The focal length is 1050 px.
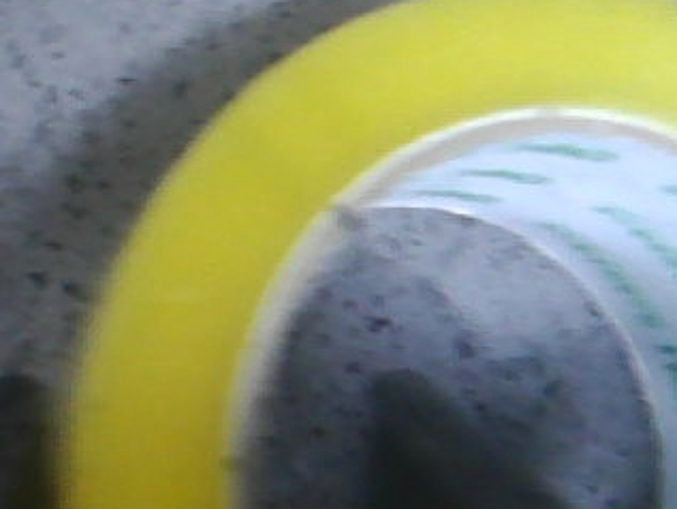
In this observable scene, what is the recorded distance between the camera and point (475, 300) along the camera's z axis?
6.41 inches

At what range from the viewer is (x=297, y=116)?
0.109 metres

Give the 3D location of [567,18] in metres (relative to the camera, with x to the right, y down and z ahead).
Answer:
(0.025, -0.026, 0.118)

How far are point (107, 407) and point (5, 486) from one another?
0.62 inches

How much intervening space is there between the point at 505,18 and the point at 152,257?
0.046 meters

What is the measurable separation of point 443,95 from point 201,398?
0.041 metres

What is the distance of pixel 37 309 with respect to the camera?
0.465ft

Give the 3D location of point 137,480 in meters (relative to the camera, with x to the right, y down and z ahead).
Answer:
(-0.019, 0.021, 0.100)

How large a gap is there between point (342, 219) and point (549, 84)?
28mm

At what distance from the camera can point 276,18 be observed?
15.8 cm

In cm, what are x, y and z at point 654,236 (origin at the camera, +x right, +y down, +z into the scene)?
(4.1, -0.3, 14.6)

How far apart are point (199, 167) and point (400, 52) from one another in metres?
0.025

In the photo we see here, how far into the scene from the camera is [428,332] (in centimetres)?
16.0

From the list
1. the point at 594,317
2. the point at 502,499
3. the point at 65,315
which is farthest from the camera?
the point at 594,317

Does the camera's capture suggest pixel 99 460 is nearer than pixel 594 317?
Yes

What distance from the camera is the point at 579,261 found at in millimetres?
163

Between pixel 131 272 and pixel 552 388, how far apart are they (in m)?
0.082

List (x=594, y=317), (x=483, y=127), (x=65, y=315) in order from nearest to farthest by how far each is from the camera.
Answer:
1. (x=483, y=127)
2. (x=65, y=315)
3. (x=594, y=317)

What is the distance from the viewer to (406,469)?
10.1 centimetres

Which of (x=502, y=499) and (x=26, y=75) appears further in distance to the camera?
(x=26, y=75)

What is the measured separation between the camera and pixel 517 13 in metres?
0.116

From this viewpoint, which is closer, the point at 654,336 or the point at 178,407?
the point at 178,407

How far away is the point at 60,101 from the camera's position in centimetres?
14.6
